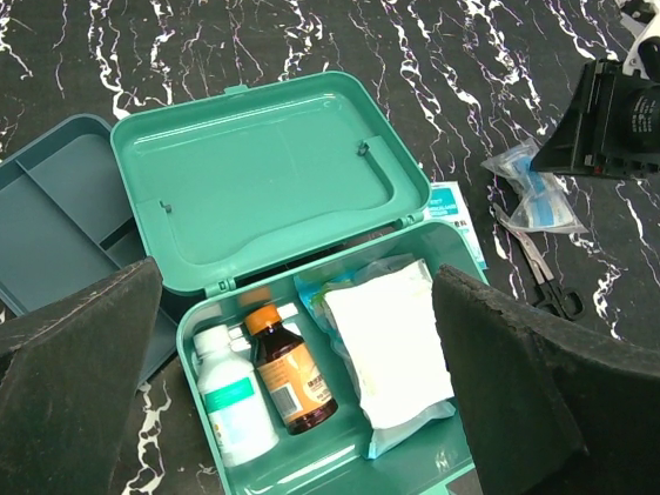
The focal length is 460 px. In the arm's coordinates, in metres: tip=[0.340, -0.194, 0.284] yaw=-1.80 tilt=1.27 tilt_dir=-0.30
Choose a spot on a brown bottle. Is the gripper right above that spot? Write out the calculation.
Brown bottle: at (296, 383)
Going straight down, the gripper lands at: (228, 350)
Offset right in the picture ≈ 0.052 m
Offset up in the picture ≈ -0.024 m
Picture right, in the arm's axes = (cos(yaw), sin(yaw)) = (cos(-1.80), sin(-1.80)) = (-0.227, -0.974)
Picture up, in the arm's axes = (-sin(yaw), cos(yaw)) = (0.974, -0.227)
Move = offset right * picture right + offset up * picture up = 0.052 * (-0.227, -0.974) + (-0.024) * (0.974, -0.227) = (-0.035, -0.045) m
Target = tip + move = (0.340, -0.194) + (-0.035, -0.045) = (0.305, -0.239) m
Length of the move = sqrt((-0.035)^2 + (-0.045)^2) = 0.057 m
Lined up (within 0.02 m)? 0.057 >= 0.02, so no
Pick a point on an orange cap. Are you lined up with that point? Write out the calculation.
Orange cap: at (264, 318)
Going straight down, the gripper lands at: (228, 350)
Offset right in the picture ≈ 0.027 m
Offset up in the picture ≈ 0.027 m
Picture right, in the arm's axes = (cos(yaw), sin(yaw)) = (cos(-1.80), sin(-1.80)) = (-0.227, -0.974)
Picture up, in the arm's axes = (-sin(yaw), cos(yaw)) = (0.974, -0.227)
Move = offset right * picture right + offset up * picture up = 0.027 * (-0.227, -0.974) + 0.027 * (0.974, -0.227) = (0.020, -0.032) m
Target = tip + move = (0.340, -0.194) + (0.020, -0.032) = (0.360, -0.226) m
Length of the move = sqrt(0.020^2 + (-0.032)^2) = 0.038 m
Lined up (within 0.02 m)? 0.038 >= 0.02, so no
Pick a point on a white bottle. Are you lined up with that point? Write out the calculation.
White bottle: at (228, 386)
Going straight down, the gripper lands at: (228, 350)
Offset right in the picture ≈ 0.000 m
Offset up in the picture ≈ -0.027 m
Picture right, in the arm's axes = (cos(yaw), sin(yaw)) = (cos(-1.80), sin(-1.80)) = (-0.227, -0.974)
Picture up, in the arm's axes = (-sin(yaw), cos(yaw)) = (0.974, -0.227)
Move = offset right * picture right + offset up * picture up = 0.000 * (-0.227, -0.974) + (-0.027) * (0.974, -0.227) = (-0.026, 0.006) m
Target = tip + move = (0.340, -0.194) + (-0.026, 0.006) = (0.314, -0.188) m
Length of the move = sqrt((-0.026)^2 + 0.006^2) = 0.027 m
Lined up (within 0.02 m)? 0.027 >= 0.02, so no
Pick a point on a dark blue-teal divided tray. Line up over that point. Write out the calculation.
Dark blue-teal divided tray: at (42, 225)
Going straight down, the gripper lands at: (228, 350)
Offset right in the picture ≈ -0.163 m
Offset up in the picture ≈ 0.102 m
Picture right, in the arm's axes = (cos(yaw), sin(yaw)) = (cos(-1.80), sin(-1.80)) = (-0.227, -0.974)
Picture up, in the arm's axes = (-sin(yaw), cos(yaw)) = (0.974, -0.227)
Move = offset right * picture right + offset up * picture up = -0.163 * (-0.227, -0.974) + 0.102 * (0.974, -0.227) = (0.136, 0.136) m
Target = tip + move = (0.340, -0.194) + (0.136, 0.136) = (0.476, -0.058) m
Length of the move = sqrt(0.136^2 + 0.136^2) = 0.192 m
Lined up before moving (within 0.02 m)? 0.192 >= 0.02, so no
